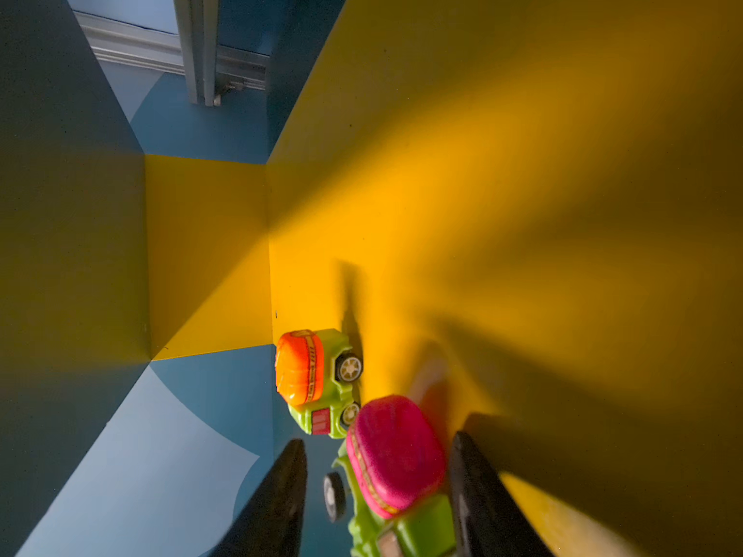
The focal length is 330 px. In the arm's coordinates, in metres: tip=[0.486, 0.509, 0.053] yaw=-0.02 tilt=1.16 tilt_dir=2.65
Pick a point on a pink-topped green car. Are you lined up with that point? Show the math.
Pink-topped green car: pixel (396, 454)
Going straight down, the gripper lands at: (376, 458)
Offset right in the image ≈ 0.002 m
Offset up in the image ≈ 0.001 m
Image right, in the arm's axes = (cos(yaw), sin(yaw)) = (cos(-0.02), sin(-0.02)) = (1.000, -0.020)
Image up, in the arm's axes = (-sin(yaw), cos(yaw)) = (0.020, 1.000)
Move = offset right × image right + offset up × image up = 0.002 × (1.000, -0.020) + 0.001 × (0.020, 1.000) = (0.002, 0.001) m
Goal = tip + move = (0.486, 0.509) + (0.002, 0.001) = (0.488, 0.510) m
Distance to move = √(0.002² + 0.001²) = 0.002 m
Lined up (within 0.02 m)? 0.002 < 0.02, so yes
